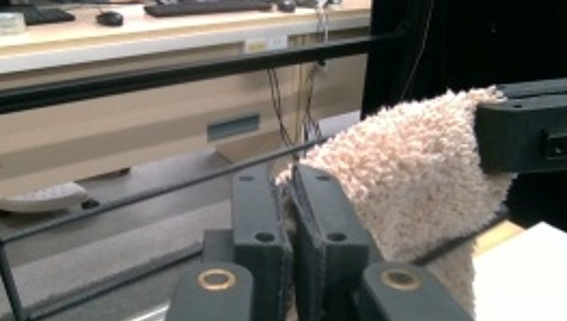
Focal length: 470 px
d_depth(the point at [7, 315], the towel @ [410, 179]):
109 centimeters
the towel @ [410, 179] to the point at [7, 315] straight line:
144 centimeters
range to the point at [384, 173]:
16 centimeters
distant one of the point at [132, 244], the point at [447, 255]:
The point at [132, 244]
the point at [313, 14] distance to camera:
164 centimeters
